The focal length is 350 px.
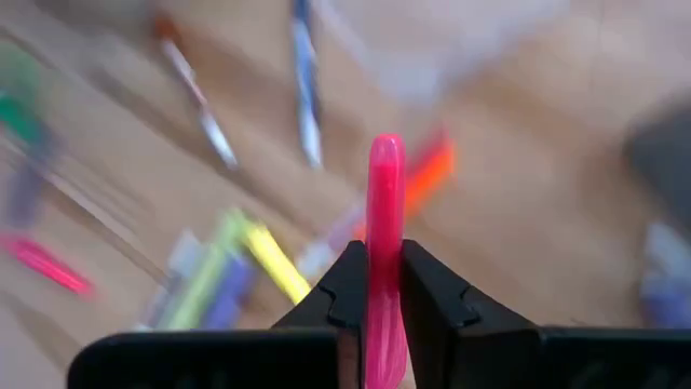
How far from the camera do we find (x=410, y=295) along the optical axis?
82 millimetres

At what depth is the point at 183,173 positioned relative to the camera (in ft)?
0.888

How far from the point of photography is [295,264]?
249mm

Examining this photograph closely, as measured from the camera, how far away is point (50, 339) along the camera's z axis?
291 mm

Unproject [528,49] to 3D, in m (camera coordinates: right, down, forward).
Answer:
(0.115, -0.094, 0.224)

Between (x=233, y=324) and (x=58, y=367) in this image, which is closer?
(x=233, y=324)

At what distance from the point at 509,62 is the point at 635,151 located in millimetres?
93

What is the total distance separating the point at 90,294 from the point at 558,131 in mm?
372

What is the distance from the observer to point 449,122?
9.15 inches

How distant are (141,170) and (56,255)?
0.109 m

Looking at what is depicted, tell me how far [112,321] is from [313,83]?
0.813 feet

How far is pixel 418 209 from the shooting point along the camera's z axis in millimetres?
235

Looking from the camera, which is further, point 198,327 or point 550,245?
point 198,327

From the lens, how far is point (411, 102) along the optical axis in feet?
0.779

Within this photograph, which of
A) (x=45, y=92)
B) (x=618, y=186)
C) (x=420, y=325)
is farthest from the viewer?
(x=45, y=92)

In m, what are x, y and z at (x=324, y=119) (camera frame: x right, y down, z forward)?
(-0.019, -0.054, 0.249)

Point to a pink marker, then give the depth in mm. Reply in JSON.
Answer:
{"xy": [384, 183], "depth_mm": 93}

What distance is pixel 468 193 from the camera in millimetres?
229
